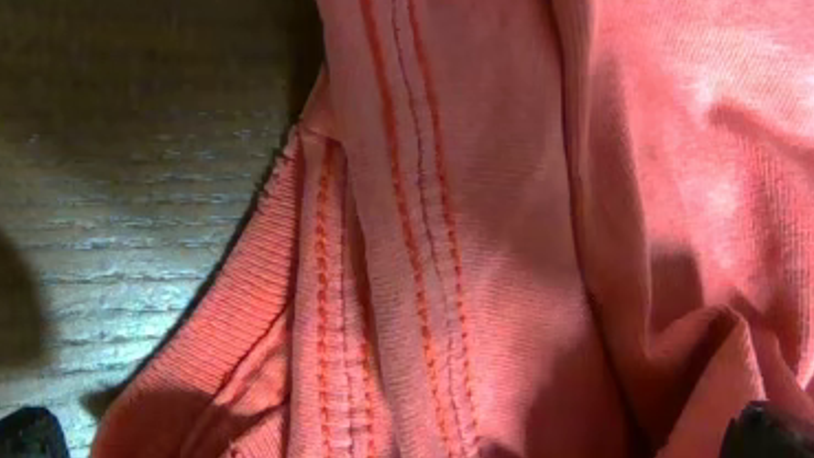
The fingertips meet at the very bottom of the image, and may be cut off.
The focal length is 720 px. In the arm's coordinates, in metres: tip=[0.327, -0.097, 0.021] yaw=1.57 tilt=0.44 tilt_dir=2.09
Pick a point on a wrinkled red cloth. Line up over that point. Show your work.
Wrinkled red cloth: pixel (683, 181)
Going straight down, the gripper lands at: (346, 381)
Gap right in the image ≈ 0.056 m
Gap up in the image ≈ 0.029 m
Image right, in the arm's axes = (cos(yaw), sin(yaw)) = (cos(1.57), sin(1.57)) = (0.001, 1.000)
Image up, in the arm's axes = (-sin(yaw), cos(yaw)) = (-1.000, 0.001)
Move = gap right * image right + gap up * image up = 0.056 * (0.001, 1.000) + 0.029 * (-1.000, 0.001) = (-0.029, 0.056) m
Goal = tip + move = (0.327, -0.097) + (-0.029, 0.056) = (0.298, -0.041) m
Length of the move = sqrt((-0.029)^2 + 0.056^2) = 0.063 m
Lined up before moving (within 0.02 m)? 0.063 >= 0.02, so no
